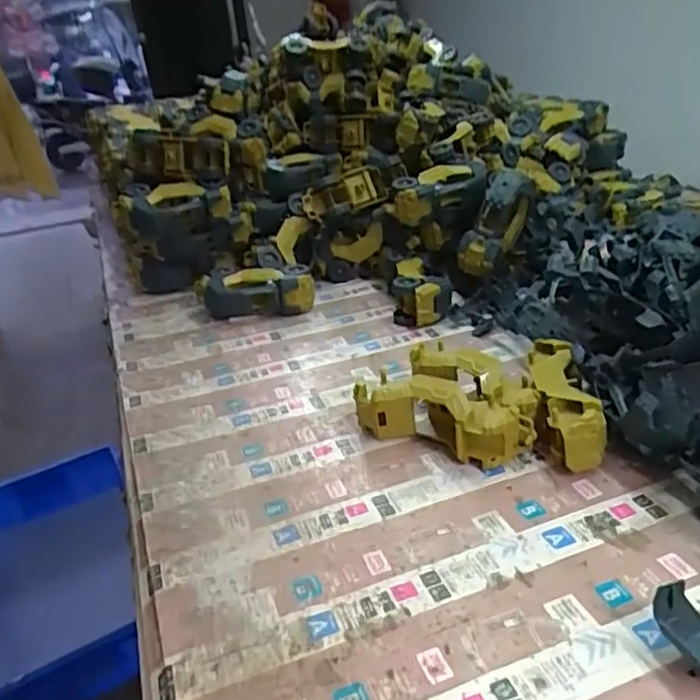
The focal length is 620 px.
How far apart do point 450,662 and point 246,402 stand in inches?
15.50

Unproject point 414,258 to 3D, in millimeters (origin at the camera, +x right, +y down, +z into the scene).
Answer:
(99, -139, 950)

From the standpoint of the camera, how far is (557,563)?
0.453 metres

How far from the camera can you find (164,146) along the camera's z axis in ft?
3.477

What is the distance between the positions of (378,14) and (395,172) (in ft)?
3.005

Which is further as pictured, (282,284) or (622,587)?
(282,284)

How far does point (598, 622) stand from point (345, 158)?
3.218ft

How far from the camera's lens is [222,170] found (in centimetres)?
108.7

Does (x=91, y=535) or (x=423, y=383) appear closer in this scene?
(x=423, y=383)

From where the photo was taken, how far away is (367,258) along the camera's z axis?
104.2cm

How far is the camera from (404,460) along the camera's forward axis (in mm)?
583

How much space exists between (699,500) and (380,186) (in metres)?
0.681

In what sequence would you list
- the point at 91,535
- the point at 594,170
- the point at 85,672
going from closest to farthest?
the point at 85,672
the point at 594,170
the point at 91,535

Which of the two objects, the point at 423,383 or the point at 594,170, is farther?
the point at 594,170

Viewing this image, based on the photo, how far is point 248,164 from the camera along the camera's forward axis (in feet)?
3.937

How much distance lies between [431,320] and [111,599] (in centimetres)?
111.7

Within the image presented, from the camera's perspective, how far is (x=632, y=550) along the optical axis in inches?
17.98

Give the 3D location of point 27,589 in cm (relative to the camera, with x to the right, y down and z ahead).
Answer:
(-79.8, 59.2, 153.4)

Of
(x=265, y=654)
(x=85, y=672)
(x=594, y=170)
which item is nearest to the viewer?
(x=265, y=654)

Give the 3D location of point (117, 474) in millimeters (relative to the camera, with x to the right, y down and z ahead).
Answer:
(-660, 355, 1760)

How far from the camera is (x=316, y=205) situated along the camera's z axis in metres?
1.034

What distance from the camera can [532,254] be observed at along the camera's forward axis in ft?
3.038

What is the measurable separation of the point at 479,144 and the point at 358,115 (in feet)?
0.790
